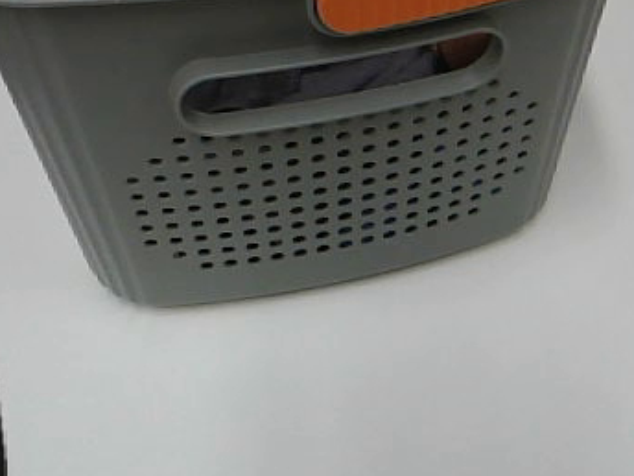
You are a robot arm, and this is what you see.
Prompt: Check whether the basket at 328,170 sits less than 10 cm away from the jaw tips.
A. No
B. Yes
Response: A. No

